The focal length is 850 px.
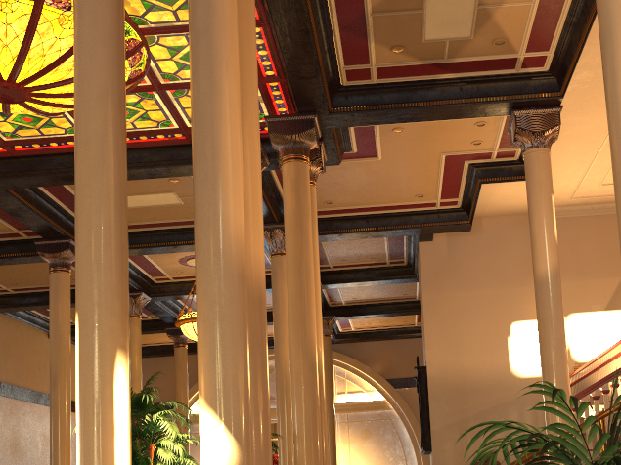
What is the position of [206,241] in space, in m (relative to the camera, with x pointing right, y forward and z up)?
(-0.70, 5.96, -0.08)

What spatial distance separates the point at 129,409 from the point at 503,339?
11.5 metres

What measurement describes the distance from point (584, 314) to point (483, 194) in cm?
306

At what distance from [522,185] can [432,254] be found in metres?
2.44

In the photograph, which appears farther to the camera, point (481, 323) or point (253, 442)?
point (481, 323)

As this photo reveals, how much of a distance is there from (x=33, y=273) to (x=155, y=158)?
741 centimetres

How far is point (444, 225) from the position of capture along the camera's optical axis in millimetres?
15993

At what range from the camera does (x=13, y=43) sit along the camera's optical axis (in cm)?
920

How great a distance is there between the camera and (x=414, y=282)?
2135 cm

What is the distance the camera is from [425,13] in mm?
9695

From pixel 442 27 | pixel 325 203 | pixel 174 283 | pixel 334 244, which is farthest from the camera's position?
pixel 174 283

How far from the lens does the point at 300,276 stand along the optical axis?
1077 cm

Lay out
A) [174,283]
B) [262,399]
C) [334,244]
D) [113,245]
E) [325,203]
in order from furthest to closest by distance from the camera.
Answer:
1. [174,283]
2. [334,244]
3. [325,203]
4. [262,399]
5. [113,245]

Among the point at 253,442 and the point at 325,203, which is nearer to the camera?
the point at 253,442

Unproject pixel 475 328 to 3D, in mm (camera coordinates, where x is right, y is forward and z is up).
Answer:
(3226, 16269, -1846)

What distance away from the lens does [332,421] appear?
22.4m

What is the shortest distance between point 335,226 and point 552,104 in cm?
585

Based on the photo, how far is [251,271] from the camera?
6.75 m

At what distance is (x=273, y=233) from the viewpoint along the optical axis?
50.5 feet

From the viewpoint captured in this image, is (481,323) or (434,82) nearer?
(434,82)

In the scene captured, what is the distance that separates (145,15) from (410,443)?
19700 mm

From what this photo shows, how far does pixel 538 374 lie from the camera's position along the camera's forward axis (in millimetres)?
15851

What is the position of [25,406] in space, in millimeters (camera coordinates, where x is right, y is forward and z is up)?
(-7237, 22317, -4514)
